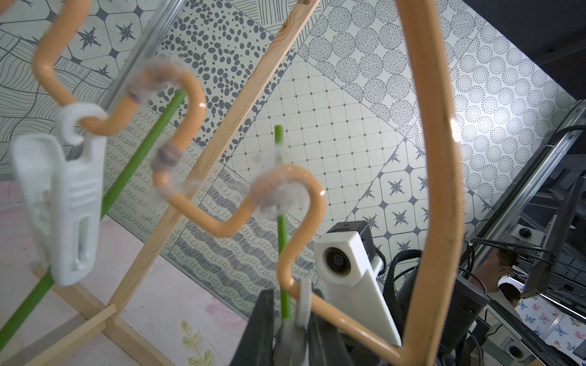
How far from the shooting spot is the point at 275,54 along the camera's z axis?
304 millimetres

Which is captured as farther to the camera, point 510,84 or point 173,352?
point 510,84

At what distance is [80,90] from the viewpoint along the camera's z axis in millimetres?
514

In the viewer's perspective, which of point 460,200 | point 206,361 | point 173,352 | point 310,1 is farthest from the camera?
point 206,361

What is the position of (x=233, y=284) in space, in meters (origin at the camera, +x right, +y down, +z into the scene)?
(-0.172, 0.274, 0.652)

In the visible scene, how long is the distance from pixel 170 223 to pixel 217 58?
0.454 metres

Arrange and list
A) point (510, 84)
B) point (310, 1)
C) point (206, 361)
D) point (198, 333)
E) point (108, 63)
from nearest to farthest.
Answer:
point (310, 1) < point (206, 361) < point (198, 333) < point (108, 63) < point (510, 84)

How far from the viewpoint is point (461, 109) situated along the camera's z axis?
596 mm

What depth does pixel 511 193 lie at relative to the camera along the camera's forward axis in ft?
2.012

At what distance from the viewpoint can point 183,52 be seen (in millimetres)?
595

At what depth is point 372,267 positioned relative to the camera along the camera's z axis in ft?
0.583

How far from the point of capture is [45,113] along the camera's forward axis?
47.7 cm

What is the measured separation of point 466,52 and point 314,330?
76.4 centimetres

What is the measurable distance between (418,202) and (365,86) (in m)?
0.326

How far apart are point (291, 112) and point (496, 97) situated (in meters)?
0.543

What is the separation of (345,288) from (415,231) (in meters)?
0.546

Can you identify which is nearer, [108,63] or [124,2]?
[124,2]

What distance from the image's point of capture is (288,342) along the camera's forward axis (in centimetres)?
7.0

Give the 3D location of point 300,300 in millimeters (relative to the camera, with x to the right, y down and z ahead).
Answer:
(2, 36, 75)

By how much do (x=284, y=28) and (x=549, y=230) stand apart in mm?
736

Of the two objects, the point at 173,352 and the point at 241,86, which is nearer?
the point at 173,352

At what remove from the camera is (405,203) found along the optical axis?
2.040ft

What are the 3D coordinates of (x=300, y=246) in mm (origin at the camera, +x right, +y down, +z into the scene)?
(3, 21, 83)
